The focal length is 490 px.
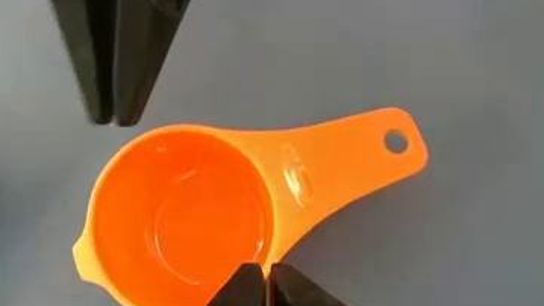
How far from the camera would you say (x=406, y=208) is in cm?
22.5

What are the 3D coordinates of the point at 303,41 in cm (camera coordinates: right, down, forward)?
(1.5, -5.3, 24.6)

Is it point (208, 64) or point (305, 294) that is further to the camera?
point (208, 64)

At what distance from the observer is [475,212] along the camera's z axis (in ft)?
0.729

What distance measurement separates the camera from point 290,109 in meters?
0.239

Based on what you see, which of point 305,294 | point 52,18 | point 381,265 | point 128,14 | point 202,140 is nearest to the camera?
point 305,294

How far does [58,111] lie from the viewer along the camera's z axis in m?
0.249

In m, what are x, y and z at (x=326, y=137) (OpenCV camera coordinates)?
(0.020, -0.006, 0.187)

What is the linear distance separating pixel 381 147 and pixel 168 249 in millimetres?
97

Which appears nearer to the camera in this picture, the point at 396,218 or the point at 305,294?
the point at 305,294

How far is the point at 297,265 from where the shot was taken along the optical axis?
0.223 meters

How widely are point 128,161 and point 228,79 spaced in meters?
0.077

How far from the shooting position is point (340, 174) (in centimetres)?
18.3

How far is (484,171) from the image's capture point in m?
0.225

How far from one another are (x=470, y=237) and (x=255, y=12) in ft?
0.477

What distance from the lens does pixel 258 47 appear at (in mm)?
247

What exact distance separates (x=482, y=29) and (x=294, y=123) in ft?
0.310
